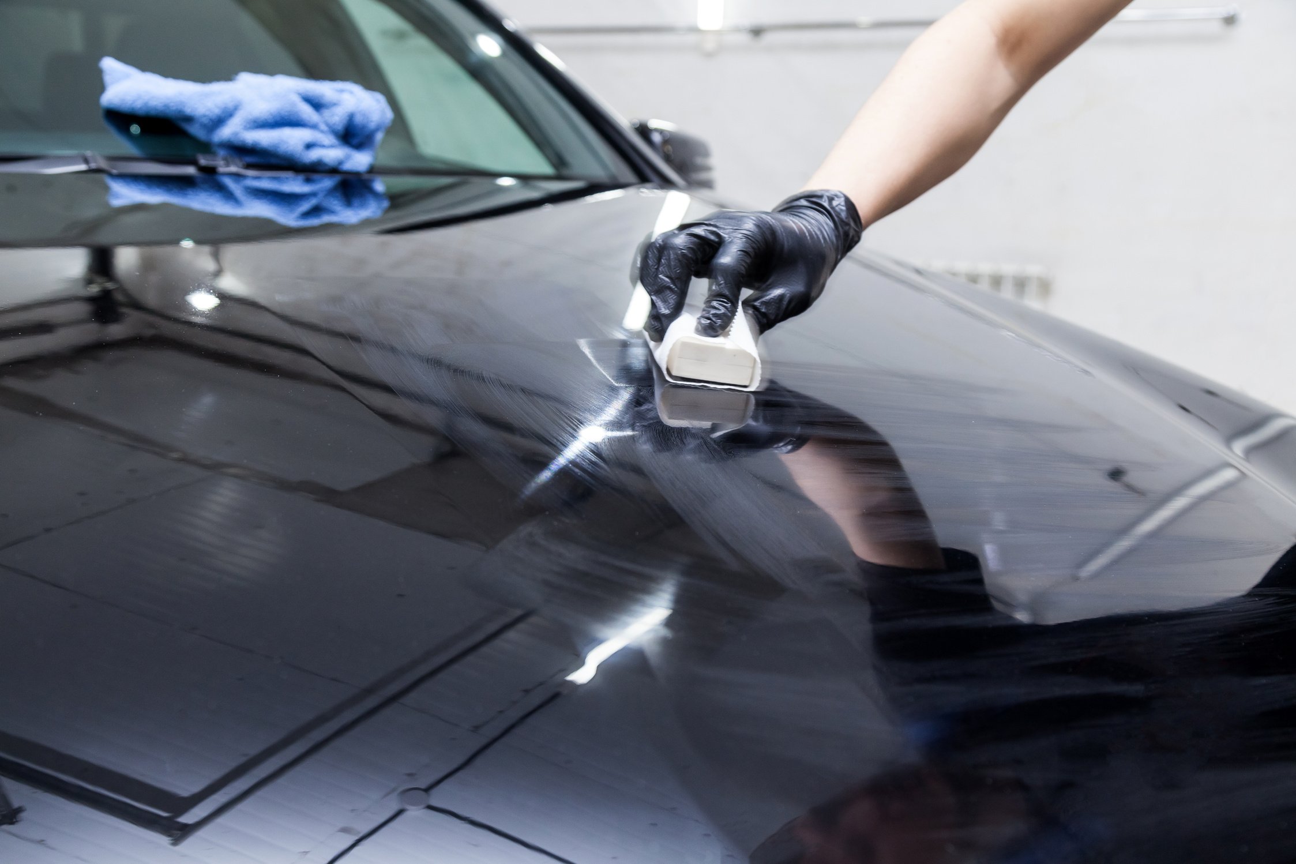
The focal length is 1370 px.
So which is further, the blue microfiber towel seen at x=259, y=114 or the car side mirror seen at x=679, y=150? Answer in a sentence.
Given the blue microfiber towel seen at x=259, y=114 and the car side mirror seen at x=679, y=150, the farther one from the lens is the car side mirror.
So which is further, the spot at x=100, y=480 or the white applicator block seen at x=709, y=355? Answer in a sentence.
Given the spot at x=100, y=480 and the white applicator block seen at x=709, y=355, the farther one from the lens is the white applicator block seen at x=709, y=355.
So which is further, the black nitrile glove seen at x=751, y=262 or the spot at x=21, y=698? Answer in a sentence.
Given the black nitrile glove seen at x=751, y=262 and the spot at x=21, y=698, the farther one from the lens is the black nitrile glove seen at x=751, y=262.
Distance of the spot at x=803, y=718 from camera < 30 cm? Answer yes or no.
no
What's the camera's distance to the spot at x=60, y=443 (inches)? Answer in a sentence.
The range from the camera to the spot at x=60, y=443 is 28.5 in.
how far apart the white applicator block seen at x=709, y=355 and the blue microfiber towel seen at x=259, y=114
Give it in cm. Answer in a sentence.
The distance separating the white applicator block seen at x=709, y=355 and the blue microfiber towel seen at x=259, y=114 is roughly 61.0 cm.
